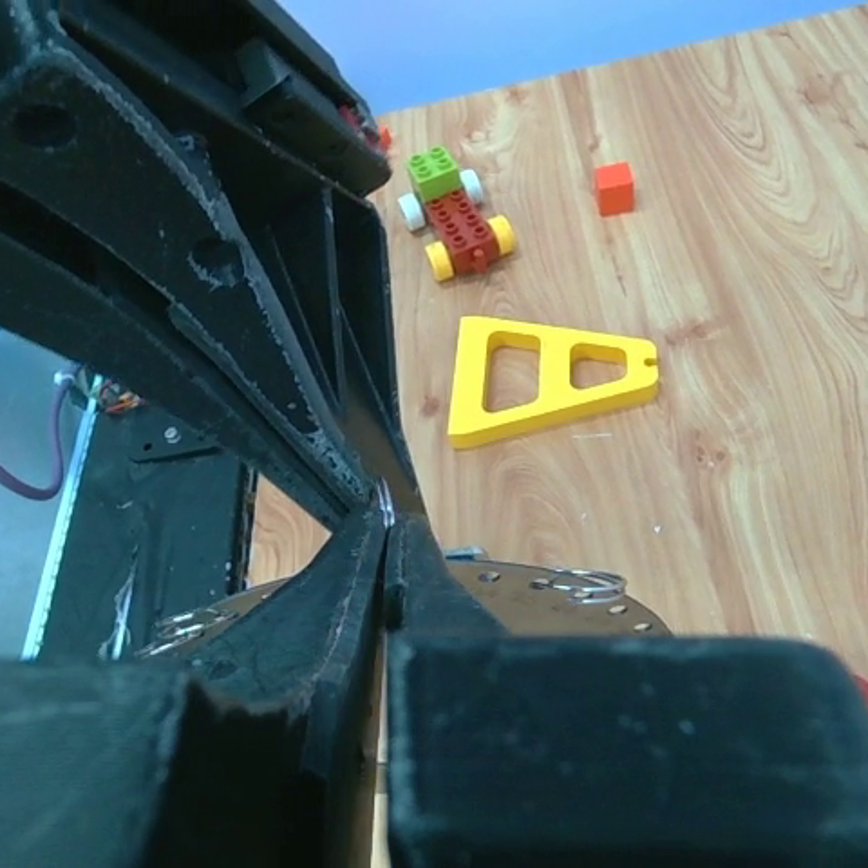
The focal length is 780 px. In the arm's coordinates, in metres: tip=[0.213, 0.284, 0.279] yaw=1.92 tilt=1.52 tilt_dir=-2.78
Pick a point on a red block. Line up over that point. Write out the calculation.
Red block: pixel (463, 230)
Spot straight below the gripper: (520, 807)
Error right in the picture ~ -0.010 m
Error up in the picture ~ 0.371 m
Picture right, in the arm's axes = (cos(yaw), sin(yaw)) = (cos(1.92), sin(1.92)) = (-0.342, 0.940)
Picture up, in the arm's axes = (-sin(yaw), cos(yaw)) = (-0.940, -0.342)
Move = error right * picture right + error up * picture up = -0.010 * (-0.342, 0.940) + 0.371 * (-0.940, -0.342) = (-0.345, -0.136) m
Target = tip + move = (0.213, 0.284) + (-0.345, -0.136) = (-0.132, 0.148) m
Distance to move = sqrt((-0.345)**2 + (-0.136)**2) = 0.371 m
Already lined up (within 0.02 m)? 0.371 >= 0.02, so no
